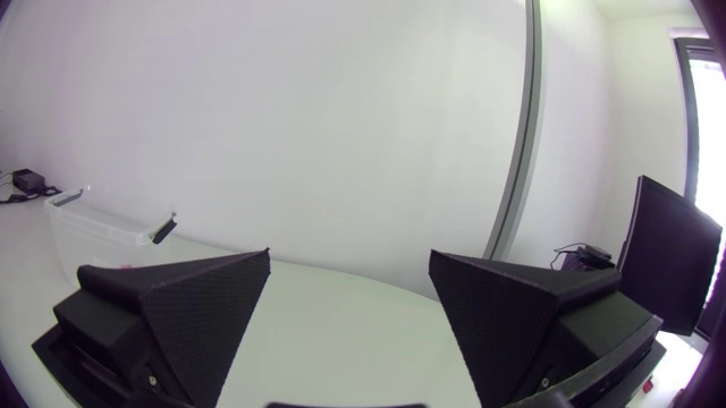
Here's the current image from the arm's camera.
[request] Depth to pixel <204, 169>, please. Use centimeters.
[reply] 65.8 cm.
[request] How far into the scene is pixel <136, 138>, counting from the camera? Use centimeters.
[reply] 58.8 cm.
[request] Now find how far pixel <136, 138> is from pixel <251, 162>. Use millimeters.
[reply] 415 mm.
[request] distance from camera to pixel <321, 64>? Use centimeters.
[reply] 65.8 cm.
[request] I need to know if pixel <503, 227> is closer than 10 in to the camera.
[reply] No.
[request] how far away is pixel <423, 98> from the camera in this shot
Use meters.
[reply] 0.731 m.
